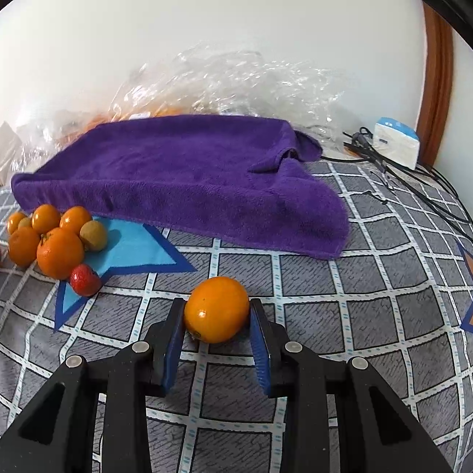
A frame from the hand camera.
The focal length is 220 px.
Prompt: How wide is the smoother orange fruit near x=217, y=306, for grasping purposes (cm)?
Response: Something like 2.9 centimetres.

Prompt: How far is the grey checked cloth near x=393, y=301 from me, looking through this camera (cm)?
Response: It's roughly 11.7 centimetres from the lens.

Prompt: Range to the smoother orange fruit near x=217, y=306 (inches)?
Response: Looks like 3.9 inches.

